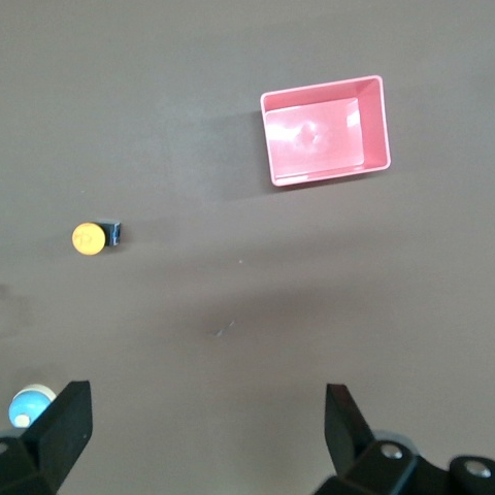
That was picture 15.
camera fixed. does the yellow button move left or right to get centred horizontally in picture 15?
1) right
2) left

1) right

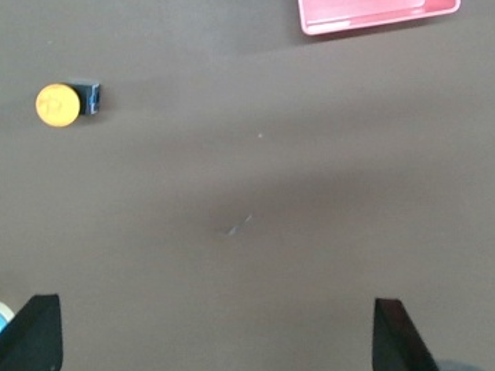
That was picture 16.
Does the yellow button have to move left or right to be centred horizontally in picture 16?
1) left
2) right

2) right

